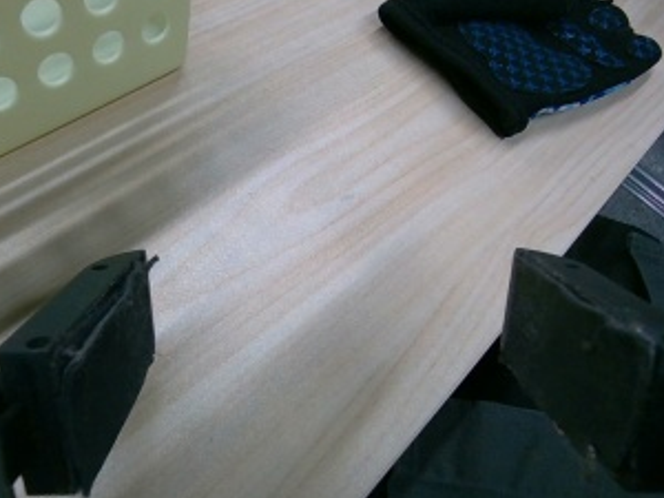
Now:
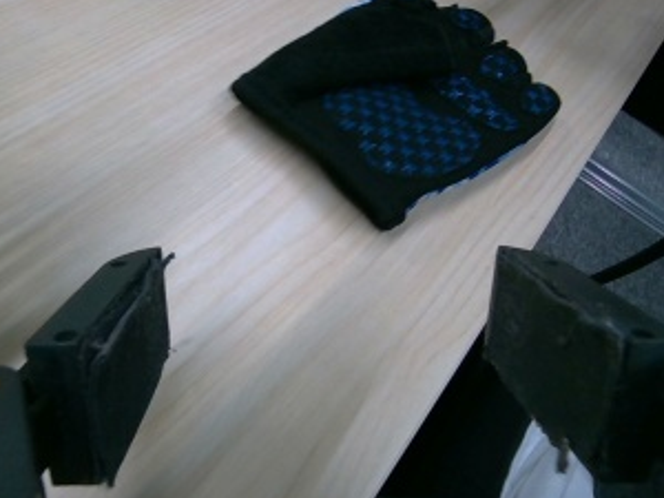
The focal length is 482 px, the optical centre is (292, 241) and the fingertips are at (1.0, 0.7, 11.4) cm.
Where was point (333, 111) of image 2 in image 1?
[466, 35]
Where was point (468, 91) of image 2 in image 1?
[578, 35]
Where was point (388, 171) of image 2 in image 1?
[513, 86]
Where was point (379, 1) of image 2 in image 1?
out of view
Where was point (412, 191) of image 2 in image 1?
[536, 102]
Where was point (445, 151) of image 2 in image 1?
[562, 77]
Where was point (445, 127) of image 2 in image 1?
[560, 59]
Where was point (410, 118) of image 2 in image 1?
[530, 49]
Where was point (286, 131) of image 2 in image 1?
[423, 50]
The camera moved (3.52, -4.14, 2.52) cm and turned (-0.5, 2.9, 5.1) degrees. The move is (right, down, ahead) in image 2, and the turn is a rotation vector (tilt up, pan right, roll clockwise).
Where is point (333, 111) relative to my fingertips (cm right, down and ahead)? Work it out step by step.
Match in image 1: (466, 35)
Lens distortion: small
With the camera's turn undone = (466, 35) rotated by (0.5, -2.9, -5.1) degrees = (421, 20)
Parallax in y = 20 - 111 = -91 px
Pixels from centre = 20 - 241 = -221 px
Depth = (focal length · move down - pixels from centre · move ahead) / parallax = (482 · (-4.14) - (-221) · 2.52) / (-91) = (-1995.48 - (-556.92)) / (-91) = -1438.56 / (-91) = 15.8 cm
Right of the camera = (x - centre x) · depth / focal length = (333 - 292) · 15.8 / 482 = 1.3 cm
Down from the camera = (y - centre y) · depth / focal length = (111 - 241) · 15.8 / 482 = -4.3 cm
From the fingertips = (right, down, depth) - fingertips = (1.3, -4.3, 15.8) - (1.0, 0.7, 11.4) = (0.3, -5.0, 4.4) cm
If I closed now, would that point be between the fingertips? no
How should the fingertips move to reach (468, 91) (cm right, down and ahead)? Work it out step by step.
Match in image 1: (578, 35)
Lens distortion: small
With the camera's turn undone = (578, 35) rotated by (0.5, -2.9, -5.1) degrees = (528, 13)
Parallax in y = 13 - 91 = -78 px
Pixels from centre = 13 - 241 = -228 px
Depth = (focal length · move down - pixels from centre · move ahead) / parallax = (482 · (-4.14) - (-228) · 2.52) / (-78) = (-1995.48 - (-574.56)) / (-78) = -1420.92 / (-78) = 18.2 cm
Right of the camera = (x - centre x) · depth / focal length = (468 - 292) · 18.2 / 482 = 6.6 cm
Down from the camera = (y - centre y) · depth / focal length = (91 - 241) · 18.2 / 482 = -5.7 cm
From the fingertips = (right, down, depth) - fingertips = (6.6, -5.7, 18.2) - (1.0, 0.7, 11.4) = (5.6, -6.4, 6.8) cm
If I closed now, would that point be between the fingertips? no
